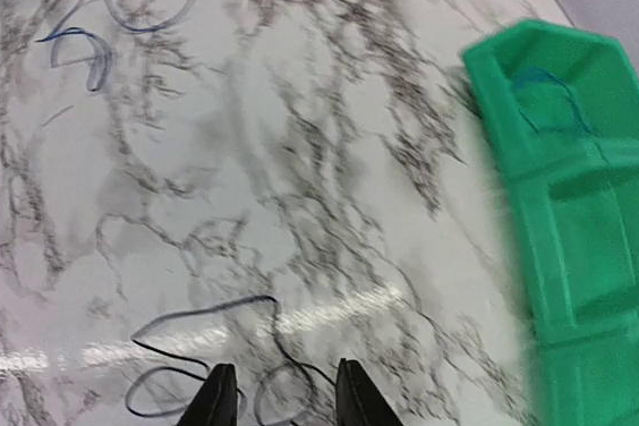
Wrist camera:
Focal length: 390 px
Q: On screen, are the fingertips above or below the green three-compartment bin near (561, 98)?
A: Below
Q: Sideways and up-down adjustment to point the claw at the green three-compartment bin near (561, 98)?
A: 28.5 centimetres to the right / 2.3 centimetres up
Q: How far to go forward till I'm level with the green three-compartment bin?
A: Approx. 26.8 centimetres
